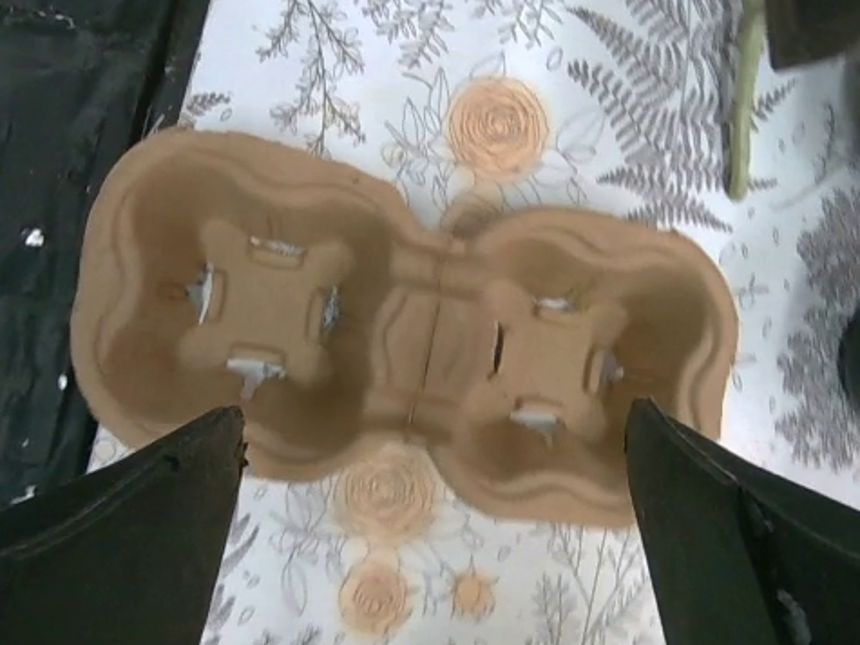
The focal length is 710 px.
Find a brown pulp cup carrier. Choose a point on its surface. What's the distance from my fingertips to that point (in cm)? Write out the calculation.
Where the fingertips would meet: at (433, 422), depth ~ 14.9 cm
Brown pulp cup carrier: at (265, 278), depth ~ 26.0 cm
Forward = object depth - fingertip depth = 26.0 - 14.9 = 11.1 cm
Right of the fingertips ~ -6.3 cm
Down from the fingertips ~ -3.8 cm
Straight-line distance = sqrt(forward**2 + right**2 + down**2) = sqrt(11.1**2 + (-6.3)**2 + (-3.8)**2) = 13.3 cm
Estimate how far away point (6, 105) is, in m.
0.25
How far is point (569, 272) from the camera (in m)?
0.25
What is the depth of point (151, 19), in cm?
25.5
